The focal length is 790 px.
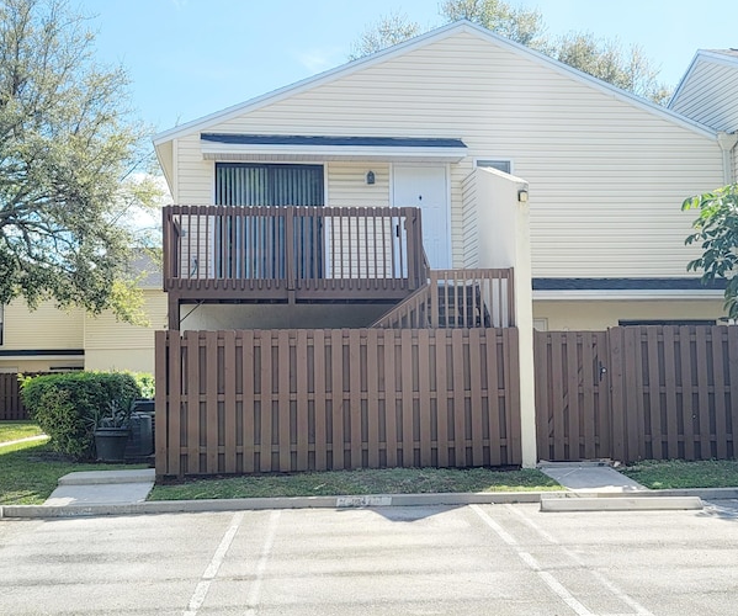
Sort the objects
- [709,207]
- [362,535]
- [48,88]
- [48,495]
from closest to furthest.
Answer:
[362,535] → [48,495] → [709,207] → [48,88]

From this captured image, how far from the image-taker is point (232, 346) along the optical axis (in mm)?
9956

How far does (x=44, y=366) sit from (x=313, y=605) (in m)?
29.0

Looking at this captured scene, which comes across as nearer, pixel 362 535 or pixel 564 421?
pixel 362 535

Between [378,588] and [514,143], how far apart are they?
10675mm

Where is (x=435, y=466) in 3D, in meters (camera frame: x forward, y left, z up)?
(10.12, -0.86, -2.03)

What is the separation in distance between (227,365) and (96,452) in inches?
144

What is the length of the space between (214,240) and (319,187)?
3.11 m

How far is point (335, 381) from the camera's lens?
33.0ft

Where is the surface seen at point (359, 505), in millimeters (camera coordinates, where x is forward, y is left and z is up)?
(8604, 107, -2159)

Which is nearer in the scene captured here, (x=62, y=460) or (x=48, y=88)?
(x=62, y=460)

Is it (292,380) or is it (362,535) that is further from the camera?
(292,380)

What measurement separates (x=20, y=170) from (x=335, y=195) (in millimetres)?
9243

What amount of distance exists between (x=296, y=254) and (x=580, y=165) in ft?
19.5

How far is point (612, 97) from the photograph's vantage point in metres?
14.8

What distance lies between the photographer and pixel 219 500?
28.3 ft

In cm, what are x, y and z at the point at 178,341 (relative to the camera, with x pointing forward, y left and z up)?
(985, 239, -42)

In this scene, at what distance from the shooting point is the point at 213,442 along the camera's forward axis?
9.81m

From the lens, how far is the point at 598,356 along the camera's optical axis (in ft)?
34.9

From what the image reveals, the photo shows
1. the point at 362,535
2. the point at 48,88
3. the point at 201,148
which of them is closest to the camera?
the point at 362,535

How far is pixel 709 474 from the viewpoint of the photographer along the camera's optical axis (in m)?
9.55

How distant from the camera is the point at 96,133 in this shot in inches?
793

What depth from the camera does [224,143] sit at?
1339 cm
